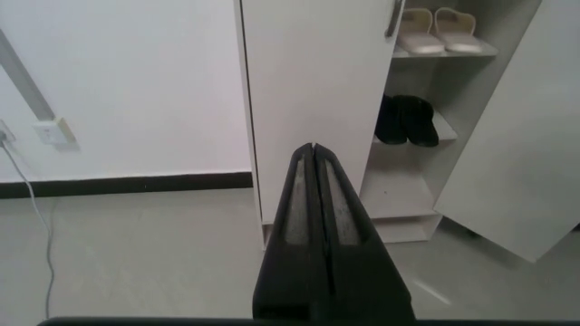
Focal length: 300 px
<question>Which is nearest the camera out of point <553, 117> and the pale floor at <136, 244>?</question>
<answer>Point <553, 117> is the nearer one.</answer>
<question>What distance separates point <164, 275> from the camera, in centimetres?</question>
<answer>Point <164, 275> sits about 91.2 centimetres away.</answer>
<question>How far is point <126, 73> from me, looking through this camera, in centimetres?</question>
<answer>Approximately 83.0 centimetres.</answer>
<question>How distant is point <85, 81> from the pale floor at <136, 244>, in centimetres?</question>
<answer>That's roughly 52.9 centimetres.</answer>
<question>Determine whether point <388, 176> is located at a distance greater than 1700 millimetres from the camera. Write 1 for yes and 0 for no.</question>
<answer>0</answer>
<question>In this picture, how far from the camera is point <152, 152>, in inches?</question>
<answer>It's about 40.0 inches away.</answer>
